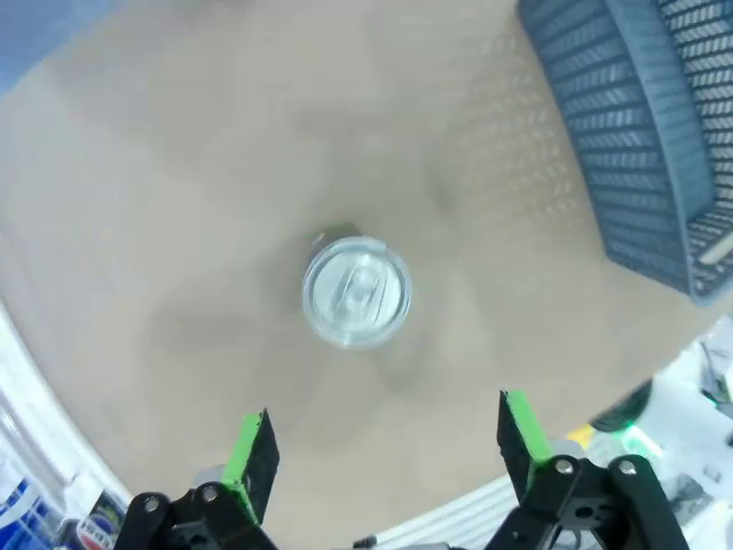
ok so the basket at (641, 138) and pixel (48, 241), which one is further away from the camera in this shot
Looks like pixel (48, 241).
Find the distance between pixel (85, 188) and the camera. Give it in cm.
I'd estimate 28.7 centimetres.
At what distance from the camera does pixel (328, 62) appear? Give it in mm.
Looks like 294 millimetres.
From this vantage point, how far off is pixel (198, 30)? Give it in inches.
10.6 inches, roughly.
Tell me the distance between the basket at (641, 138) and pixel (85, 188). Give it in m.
Looks like 0.447 metres.
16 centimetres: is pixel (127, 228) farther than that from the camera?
Yes.
